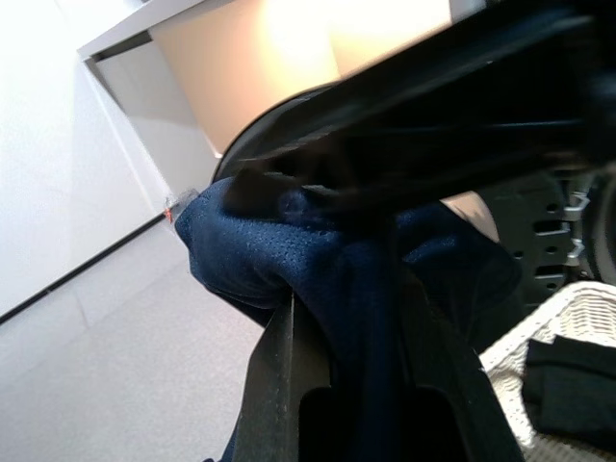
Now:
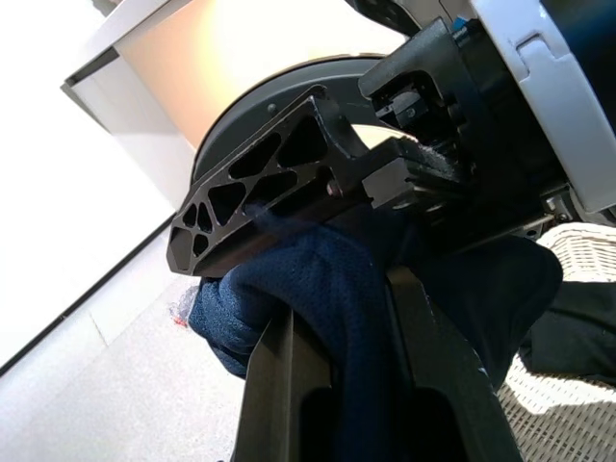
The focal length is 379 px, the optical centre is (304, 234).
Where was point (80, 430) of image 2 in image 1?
[47, 411]
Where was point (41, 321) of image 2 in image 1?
[24, 292]
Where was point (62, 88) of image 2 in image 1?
[85, 62]
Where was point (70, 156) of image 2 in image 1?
[82, 131]
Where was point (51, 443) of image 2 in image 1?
[14, 420]
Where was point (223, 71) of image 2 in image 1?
[258, 73]
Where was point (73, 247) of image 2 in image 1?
[70, 222]
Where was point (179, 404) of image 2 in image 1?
[154, 400]
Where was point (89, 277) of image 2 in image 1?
[80, 255]
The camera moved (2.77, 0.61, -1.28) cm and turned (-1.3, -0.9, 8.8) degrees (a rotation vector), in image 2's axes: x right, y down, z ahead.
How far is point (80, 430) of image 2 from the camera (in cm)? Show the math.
Match in image 1: (47, 411)
Lens distortion: small
With the camera's turn undone = (47, 411) rotated by (1.3, 0.9, -8.8) degrees = (87, 435)
Parallax in x = 87 − 80 = 7 px, too small to triangulate
Estimated depth ≈ 103.3 cm
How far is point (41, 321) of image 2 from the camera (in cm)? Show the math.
Match in image 1: (24, 292)
Lens distortion: small
With the camera's turn undone = (24, 292) rotated by (1.3, 0.9, -8.8) degrees = (46, 324)
Parallax in x = 46 − 41 = 5 px, too small to triangulate
Estimated depth ≈ 152.8 cm
